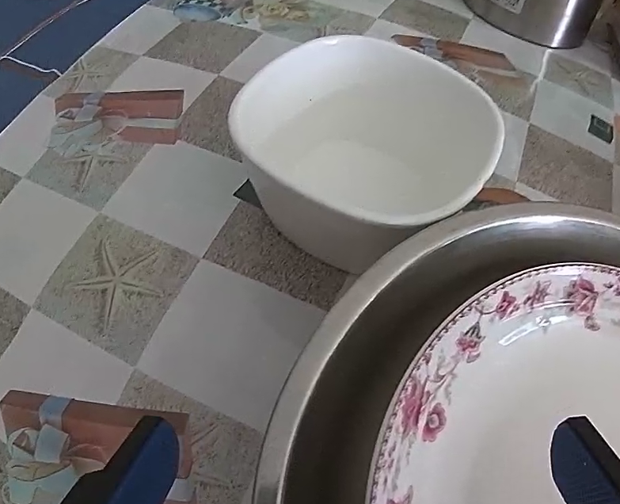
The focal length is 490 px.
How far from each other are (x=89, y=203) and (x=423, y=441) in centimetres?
20.4

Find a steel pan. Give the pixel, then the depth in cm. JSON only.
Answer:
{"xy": [309, 456], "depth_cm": 12.5}

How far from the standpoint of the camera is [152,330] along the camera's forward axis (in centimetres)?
20.6

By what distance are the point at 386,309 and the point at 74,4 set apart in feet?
1.339

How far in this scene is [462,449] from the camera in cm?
14.8

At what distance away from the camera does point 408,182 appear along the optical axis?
0.257 meters

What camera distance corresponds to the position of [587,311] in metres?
0.166

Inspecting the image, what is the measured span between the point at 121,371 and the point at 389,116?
0.182 metres

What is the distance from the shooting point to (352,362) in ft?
0.461

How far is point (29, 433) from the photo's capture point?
0.176 metres

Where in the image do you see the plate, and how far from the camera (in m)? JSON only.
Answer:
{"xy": [503, 443], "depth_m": 0.151}

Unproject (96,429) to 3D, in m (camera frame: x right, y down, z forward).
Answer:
(-0.091, 0.072, 0.180)

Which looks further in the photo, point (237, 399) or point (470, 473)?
point (237, 399)

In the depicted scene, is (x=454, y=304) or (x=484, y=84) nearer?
(x=454, y=304)

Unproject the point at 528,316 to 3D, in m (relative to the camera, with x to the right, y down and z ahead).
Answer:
(0.080, 0.023, 0.164)

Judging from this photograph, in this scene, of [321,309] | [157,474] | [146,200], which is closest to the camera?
[157,474]

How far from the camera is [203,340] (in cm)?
20.5

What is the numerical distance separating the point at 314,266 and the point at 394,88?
9.9cm

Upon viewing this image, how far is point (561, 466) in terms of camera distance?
96mm
